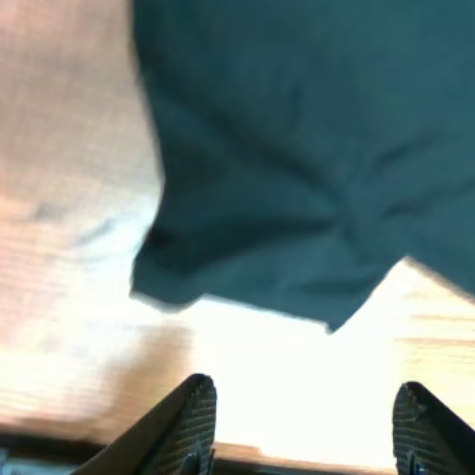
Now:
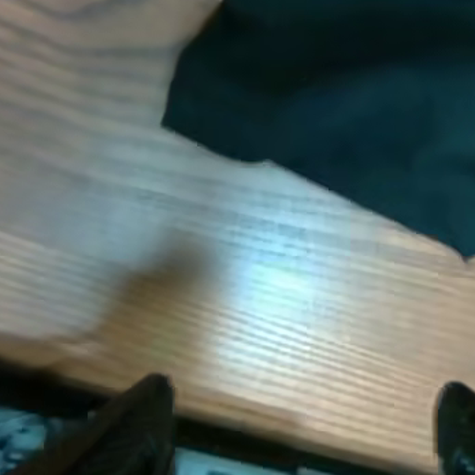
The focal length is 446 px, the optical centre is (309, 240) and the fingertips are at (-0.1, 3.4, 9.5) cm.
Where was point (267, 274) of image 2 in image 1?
[214, 358]
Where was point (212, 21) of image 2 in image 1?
[149, 240]
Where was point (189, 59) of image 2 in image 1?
[141, 259]
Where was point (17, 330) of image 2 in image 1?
[60, 418]
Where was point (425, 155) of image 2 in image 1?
[281, 284]
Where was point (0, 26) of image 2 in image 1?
[38, 258]
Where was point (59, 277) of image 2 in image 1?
[82, 381]
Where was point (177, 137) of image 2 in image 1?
[142, 298]
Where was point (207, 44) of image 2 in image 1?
[149, 250]
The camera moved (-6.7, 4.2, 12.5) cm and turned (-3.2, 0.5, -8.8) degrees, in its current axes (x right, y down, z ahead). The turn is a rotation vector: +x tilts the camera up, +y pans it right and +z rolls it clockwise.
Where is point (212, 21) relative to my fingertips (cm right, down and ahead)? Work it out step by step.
Same point in image 1: (149, 240)
Lens distortion: small
With the camera's turn undone = (149, 240) rotated by (3.2, -0.5, 8.8) degrees = (148, 190)
Parallax in y = 190 - 21 = 169 px
Pixels from centre = 190 - 240 = -50 px
Depth = (focal length * move down - pixels from centre * move ahead) / parallax = (446 * 4.2 - (-50) * 12.5) / 169 = (1873.2 - (-625)) / 169 = 2498.2 / 169 = 14.8 cm
Right of the camera = (x - centre x) * depth / focal length = (212 - 309) * 14.8 / 446 = -3.2 cm
Down from the camera = (y - centre y) * depth / focal length = (21 - 240) * 14.8 / 446 = -7.3 cm
From the fingertips = (right, down, depth) - fingertips = (-3.2, -7.3, 14.8) - (-0.1, 3.4, 9.5) = (-3.1, -10.7, 5.3) cm
Would the fingertips close on that exact spot? no
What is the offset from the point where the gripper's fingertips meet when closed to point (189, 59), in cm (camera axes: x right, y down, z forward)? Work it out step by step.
Same point in image 1: (141, 259)
Lens distortion: small
With the camera's turn undone = (141, 259) rotated by (3.2, -0.5, 8.8) degrees = (137, 208)
Parallax in y = 208 - 59 = 149 px
Pixels from centre = 208 - 240 = -32 px
Depth = (focal length * move down - pixels from centre * move ahead) / parallax = (446 * 4.2 - (-32) * 12.5) / 149 = (1873.2 - (-400)) / 149 = 2273.2 / 149 = 15.3 cm
Right of the camera = (x - centre x) * depth / focal length = (189 - 309) * 15.3 / 446 = -4.1 cm
Down from the camera = (y - centre y) * depth / focal length = (59 - 240) * 15.3 / 446 = -6.2 cm
From the fingertips = (right, down, depth) - fingertips = (-4.1, -6.2, 15.3) - (-0.1, 3.4, 9.5) = (-4.0, -9.6, 5.8) cm
Would the fingertips close on that exact spot? no
